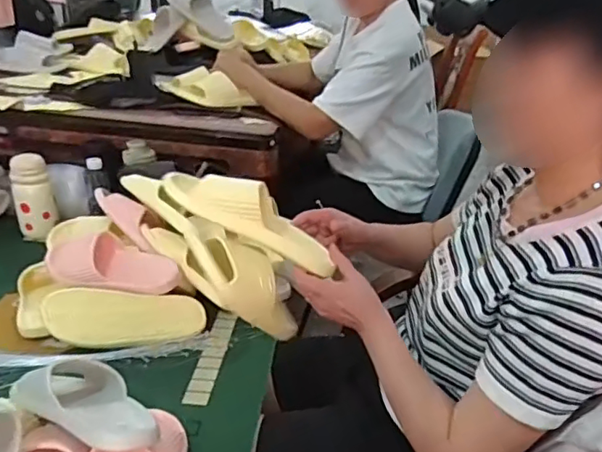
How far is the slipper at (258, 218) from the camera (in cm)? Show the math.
Edges: (161, 181), (335, 267)
Actual span parallel to the image plane ≈ 26.0 cm
Apparent span = √((335 - 161)² + (267 - 181)²) = 194 px
Focal length ≈ 560 px
Distance = focal length × actual span / apparent span = 560 × 26.0 / 194 = 75.1 cm
